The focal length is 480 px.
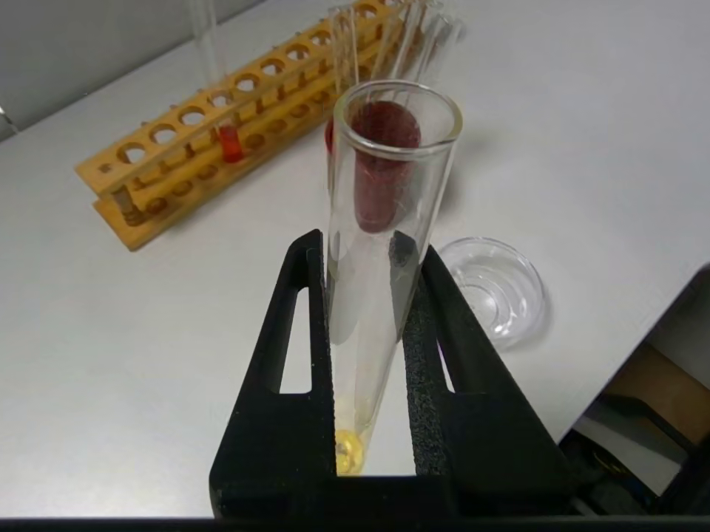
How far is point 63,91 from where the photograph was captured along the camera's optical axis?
49.9cm

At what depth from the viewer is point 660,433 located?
0.849 m

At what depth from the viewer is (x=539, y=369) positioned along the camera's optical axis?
0.384m

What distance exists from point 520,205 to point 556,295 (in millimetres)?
95

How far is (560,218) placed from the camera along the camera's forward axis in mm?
454

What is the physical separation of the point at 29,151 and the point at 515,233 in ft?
1.629

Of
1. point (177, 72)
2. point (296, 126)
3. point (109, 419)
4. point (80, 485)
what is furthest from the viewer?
point (177, 72)

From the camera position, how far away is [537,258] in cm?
43.3

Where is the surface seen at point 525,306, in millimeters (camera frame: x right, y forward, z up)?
(141, 407, -33)

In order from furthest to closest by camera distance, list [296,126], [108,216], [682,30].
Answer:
[682,30] > [296,126] > [108,216]

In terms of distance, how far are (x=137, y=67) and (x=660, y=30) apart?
0.625 metres

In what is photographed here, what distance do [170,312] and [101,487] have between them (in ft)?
0.453

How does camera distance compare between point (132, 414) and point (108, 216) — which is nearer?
point (132, 414)

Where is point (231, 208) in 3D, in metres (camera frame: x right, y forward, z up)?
(-0.118, 0.447, 0.055)

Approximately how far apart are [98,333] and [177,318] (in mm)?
66

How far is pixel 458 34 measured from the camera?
1.908 ft

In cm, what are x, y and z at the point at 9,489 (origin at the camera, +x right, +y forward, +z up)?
(-24.7, 32.3, -16.1)

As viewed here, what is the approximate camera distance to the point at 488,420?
77 mm

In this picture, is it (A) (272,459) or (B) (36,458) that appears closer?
(A) (272,459)

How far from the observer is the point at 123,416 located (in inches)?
13.84

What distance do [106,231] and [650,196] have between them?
51.3 centimetres

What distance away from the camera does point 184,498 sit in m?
0.326
